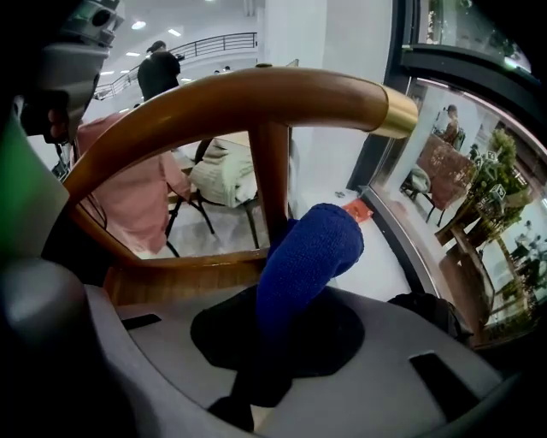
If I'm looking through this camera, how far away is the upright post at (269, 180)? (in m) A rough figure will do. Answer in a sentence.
The image puts the upright post at (269, 180) at a depth of 0.07 m.

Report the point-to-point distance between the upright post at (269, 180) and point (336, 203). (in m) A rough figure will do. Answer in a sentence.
In the real scene, the upright post at (269, 180) and point (336, 203) are separated by 0.58 m, point to point.

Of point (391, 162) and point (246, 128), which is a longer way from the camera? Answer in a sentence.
Out of point (391, 162) and point (246, 128), the one further from the camera is point (391, 162).

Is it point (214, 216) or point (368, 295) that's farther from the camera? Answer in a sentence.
Given point (214, 216) and point (368, 295), the farther one from the lens is point (214, 216).

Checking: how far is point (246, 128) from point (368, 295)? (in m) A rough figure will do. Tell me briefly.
The 3D distance between point (246, 128) and point (368, 295) comes to 0.50 m.

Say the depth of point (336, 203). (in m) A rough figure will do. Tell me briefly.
In camera coordinates, point (336, 203) has a depth of 0.58 m.

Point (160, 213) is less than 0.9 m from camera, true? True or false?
true

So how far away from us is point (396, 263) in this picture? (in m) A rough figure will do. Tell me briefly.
The z-distance from the camera to point (396, 263) is 0.38 m.

